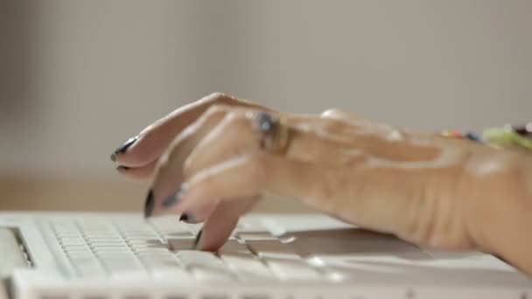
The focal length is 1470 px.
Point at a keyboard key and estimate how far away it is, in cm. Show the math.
Position in the image: (248, 267)
Edges: (221, 257), (274, 278)
Apparent size = √((274 − 221)² + (278 − 257)²) = 57 px
Actual size ≈ 2.2 cm
Depth = focal length × actual size / apparent size = 1470 × 2.2 / 57 = 56.7 cm
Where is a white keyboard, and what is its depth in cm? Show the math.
Position in the image: (178, 252)
Edges: (57, 239), (325, 273)
Apparent size = √((325 − 57)² + (273 − 239)²) = 270 px
Actual size ≈ 11.1 cm
Depth = focal length × actual size / apparent size = 1470 × 11.1 / 270 = 60.4 cm
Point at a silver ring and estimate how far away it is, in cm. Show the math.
Position in the image: (271, 133)
Edges: (259, 112), (283, 153)
Apparent size = √((283 − 259)² + (153 − 112)²) = 48 px
Actual size ≈ 1.9 cm
Depth = focal length × actual size / apparent size = 1470 × 1.9 / 48 = 58.2 cm
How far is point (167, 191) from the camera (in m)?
0.576
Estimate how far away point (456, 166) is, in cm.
58.8
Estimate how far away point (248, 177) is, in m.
0.562
